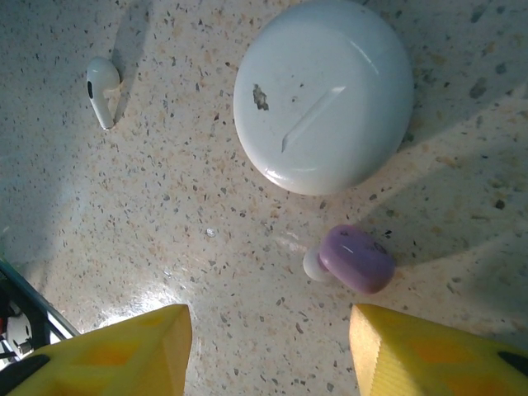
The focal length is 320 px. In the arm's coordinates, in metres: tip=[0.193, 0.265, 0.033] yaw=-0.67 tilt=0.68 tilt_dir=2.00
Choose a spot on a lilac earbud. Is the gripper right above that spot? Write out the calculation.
Lilac earbud: at (349, 255)
Where the gripper would land: (310, 290)
Error right in the picture ~ 0.019 m
Error up in the picture ~ 0.020 m
Picture right, in the arm's axes = (cos(yaw), sin(yaw)) = (cos(-0.67), sin(-0.67)) = (0.784, -0.621)
Picture up, in the arm's axes = (-sin(yaw), cos(yaw)) = (0.621, 0.784)
Move = error right * picture right + error up * picture up = 0.019 * (0.784, -0.621) + 0.020 * (0.621, 0.784) = (0.027, 0.004) m
Target = tip + move = (0.193, 0.265) + (0.027, 0.004) = (0.220, 0.269) m
Length of the move = sqrt(0.027**2 + 0.004**2) = 0.027 m
Lined up (within 0.02 m)? 0.027 >= 0.02, so no
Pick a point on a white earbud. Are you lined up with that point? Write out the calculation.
White earbud: at (101, 74)
Where the gripper would land: (310, 290)
Error right in the picture ~ -0.101 m
Error up in the picture ~ 0.082 m
Picture right, in the arm's axes = (cos(yaw), sin(yaw)) = (cos(-0.67), sin(-0.67)) = (0.784, -0.621)
Picture up, in the arm's axes = (-sin(yaw), cos(yaw)) = (0.621, 0.784)
Move = error right * picture right + error up * picture up = -0.101 * (0.784, -0.621) + 0.082 * (0.621, 0.784) = (-0.028, 0.127) m
Target = tip + move = (0.193, 0.265) + (-0.028, 0.127) = (0.165, 0.392) m
Length of the move = sqrt((-0.028)**2 + 0.127**2) = 0.130 m
Lined up (within 0.02 m)? 0.130 >= 0.02, so no
